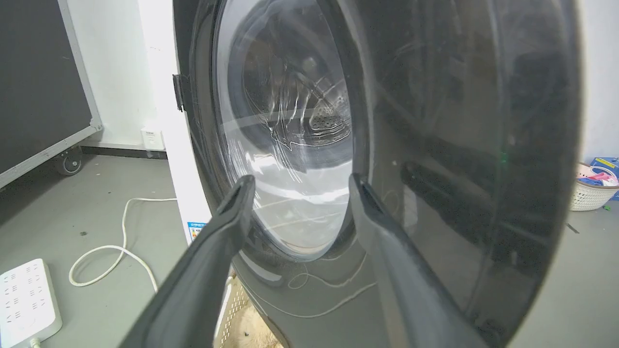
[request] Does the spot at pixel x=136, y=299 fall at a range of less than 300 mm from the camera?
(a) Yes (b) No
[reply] (b) No
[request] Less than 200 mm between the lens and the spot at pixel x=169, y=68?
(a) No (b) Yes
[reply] (a) No
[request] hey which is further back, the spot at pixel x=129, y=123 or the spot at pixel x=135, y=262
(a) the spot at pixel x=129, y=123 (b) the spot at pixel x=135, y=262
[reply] (a) the spot at pixel x=129, y=123
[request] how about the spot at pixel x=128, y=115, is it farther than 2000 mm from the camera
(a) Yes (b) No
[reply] (b) No
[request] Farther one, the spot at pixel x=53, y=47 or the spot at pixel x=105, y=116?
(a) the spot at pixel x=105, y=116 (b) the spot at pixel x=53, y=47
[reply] (a) the spot at pixel x=105, y=116
